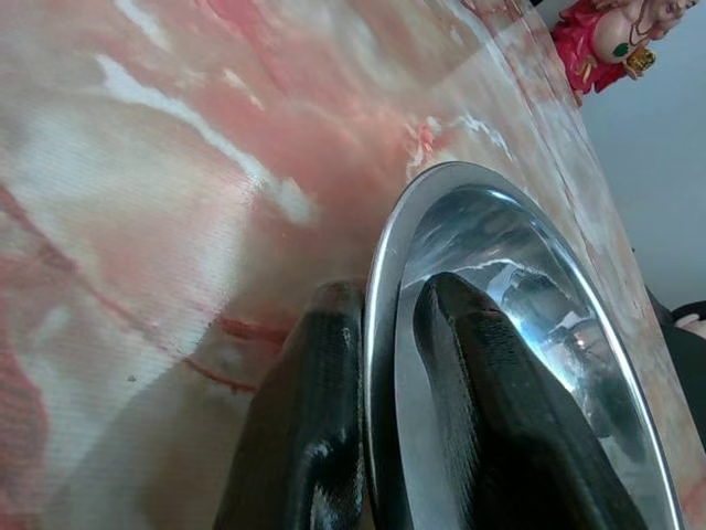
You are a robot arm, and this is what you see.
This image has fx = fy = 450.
The segment joining the bowl @ (551, 332) and the surface at (534, 106) has a length of 33.7 cm.
Of the bowl @ (551, 332) and the surface at (53, 263), the one in front from the camera's view is the surface at (53, 263).
Along the camera's viewing axis, the surface at (125, 387) is 9.0 cm out.
